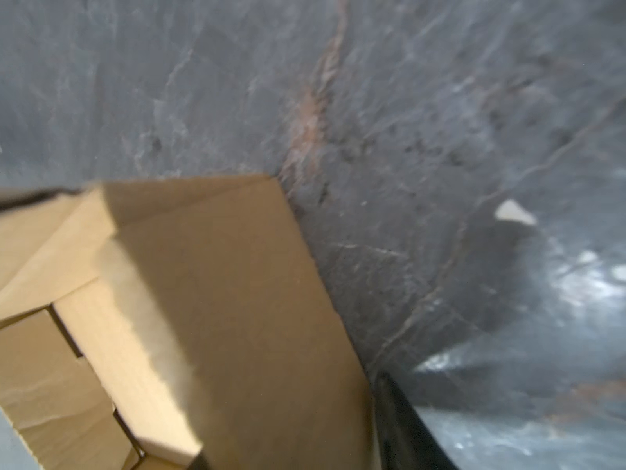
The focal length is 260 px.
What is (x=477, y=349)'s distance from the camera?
0.07m

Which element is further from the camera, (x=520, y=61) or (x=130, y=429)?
(x=130, y=429)

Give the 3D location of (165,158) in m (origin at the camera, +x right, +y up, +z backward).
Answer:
(-0.059, 0.029, -0.108)

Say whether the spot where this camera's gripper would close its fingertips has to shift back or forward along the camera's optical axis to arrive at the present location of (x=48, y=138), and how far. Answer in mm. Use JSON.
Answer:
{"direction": "forward", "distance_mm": 52}

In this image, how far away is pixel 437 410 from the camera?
0.288ft

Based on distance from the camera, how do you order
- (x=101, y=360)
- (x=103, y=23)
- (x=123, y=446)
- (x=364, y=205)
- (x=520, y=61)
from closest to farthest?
(x=520, y=61) < (x=364, y=205) < (x=103, y=23) < (x=101, y=360) < (x=123, y=446)

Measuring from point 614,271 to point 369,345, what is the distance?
0.07 metres

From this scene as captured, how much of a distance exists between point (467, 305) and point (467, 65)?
5.5 cm

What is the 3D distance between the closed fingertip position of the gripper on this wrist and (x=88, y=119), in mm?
148

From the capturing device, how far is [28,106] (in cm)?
14.5

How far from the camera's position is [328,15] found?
0.06 m

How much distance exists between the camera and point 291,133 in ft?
0.26

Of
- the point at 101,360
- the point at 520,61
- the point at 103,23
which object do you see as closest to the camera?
the point at 520,61

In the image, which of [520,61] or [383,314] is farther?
[383,314]

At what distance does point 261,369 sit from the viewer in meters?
0.06

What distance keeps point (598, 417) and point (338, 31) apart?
0.11 meters

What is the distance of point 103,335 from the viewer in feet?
0.68

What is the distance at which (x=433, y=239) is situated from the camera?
7.0 cm

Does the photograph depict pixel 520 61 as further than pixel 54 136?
No

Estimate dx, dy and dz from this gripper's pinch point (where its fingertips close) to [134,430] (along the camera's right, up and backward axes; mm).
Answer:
(-167, -119, -154)

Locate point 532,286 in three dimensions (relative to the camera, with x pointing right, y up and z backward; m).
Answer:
(0.054, -0.012, -0.062)

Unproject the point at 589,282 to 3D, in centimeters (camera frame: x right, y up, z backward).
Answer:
(6.2, -1.0, -5.7)

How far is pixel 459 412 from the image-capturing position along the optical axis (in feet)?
0.28

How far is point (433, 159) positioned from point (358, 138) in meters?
0.02

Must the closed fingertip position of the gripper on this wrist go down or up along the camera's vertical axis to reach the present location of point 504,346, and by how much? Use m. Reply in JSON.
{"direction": "up", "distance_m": 0.022}

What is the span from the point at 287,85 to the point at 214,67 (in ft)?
0.09

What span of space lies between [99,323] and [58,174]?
10.5 cm
